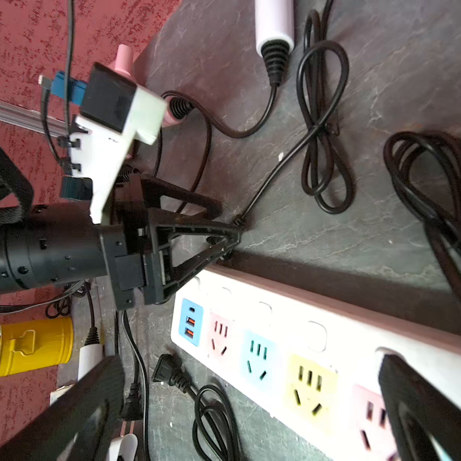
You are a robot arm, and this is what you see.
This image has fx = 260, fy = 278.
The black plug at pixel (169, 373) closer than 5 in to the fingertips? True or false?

False.

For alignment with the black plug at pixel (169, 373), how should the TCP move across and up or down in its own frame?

Left by 3.6 in, down by 6.8 in.

